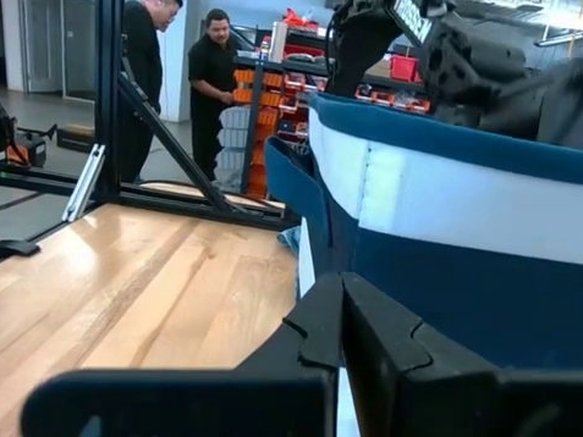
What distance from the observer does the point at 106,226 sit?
0.650 meters

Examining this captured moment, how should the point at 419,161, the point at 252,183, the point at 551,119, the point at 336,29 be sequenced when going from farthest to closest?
1. the point at 252,183
2. the point at 336,29
3. the point at 551,119
4. the point at 419,161

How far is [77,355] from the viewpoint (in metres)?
0.371

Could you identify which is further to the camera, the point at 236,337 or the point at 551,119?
the point at 236,337

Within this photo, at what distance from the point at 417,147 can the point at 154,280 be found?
45.6cm

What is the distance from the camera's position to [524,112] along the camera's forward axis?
0.854 ft

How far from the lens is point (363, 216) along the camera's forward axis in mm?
142

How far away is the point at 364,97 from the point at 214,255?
185.0cm

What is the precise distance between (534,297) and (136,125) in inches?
29.31

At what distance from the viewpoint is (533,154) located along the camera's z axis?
0.429 ft

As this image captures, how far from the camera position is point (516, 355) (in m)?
0.163

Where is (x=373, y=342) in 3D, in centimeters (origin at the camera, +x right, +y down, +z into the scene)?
(1.5, 2.3, 7.2)

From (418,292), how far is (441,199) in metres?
0.038

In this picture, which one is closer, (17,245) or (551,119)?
(551,119)

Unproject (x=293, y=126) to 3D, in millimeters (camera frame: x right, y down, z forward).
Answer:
(16, -578, 2489)

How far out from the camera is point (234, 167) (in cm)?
285.3

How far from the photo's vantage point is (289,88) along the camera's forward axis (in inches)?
96.35

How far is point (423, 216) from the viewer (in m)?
0.140

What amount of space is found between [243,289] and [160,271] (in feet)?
0.385

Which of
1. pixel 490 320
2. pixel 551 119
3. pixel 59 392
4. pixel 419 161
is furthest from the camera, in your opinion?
pixel 551 119

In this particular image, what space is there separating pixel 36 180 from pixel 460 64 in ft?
2.543

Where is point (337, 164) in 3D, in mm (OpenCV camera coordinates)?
(18, -21, 156)
